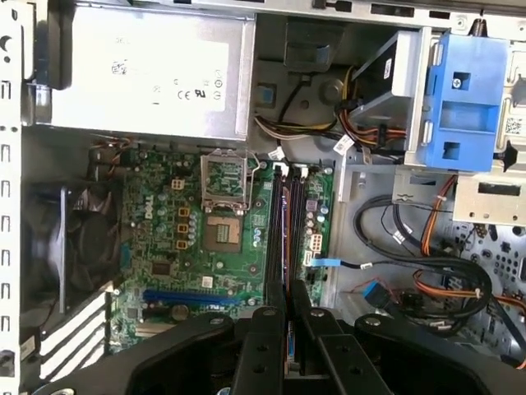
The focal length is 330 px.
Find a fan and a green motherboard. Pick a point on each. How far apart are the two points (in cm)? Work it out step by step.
Fan: pixel (71, 238), depth ≈ 23.5 cm
Green motherboard: pixel (192, 261), depth ≈ 37.0 cm
Offset across the image ≈ 7.2 cm
Depth offset = 37.0 - 23.5 = 13.5 cm
Distance = √(offset across the image² + depth offset²) = √(7.2² + 13.5²) = 15.3 cm
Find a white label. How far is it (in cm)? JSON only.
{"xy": [346, 141], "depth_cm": 33.0}
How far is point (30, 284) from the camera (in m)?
0.22
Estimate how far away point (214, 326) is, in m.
0.11
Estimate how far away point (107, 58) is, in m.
0.21
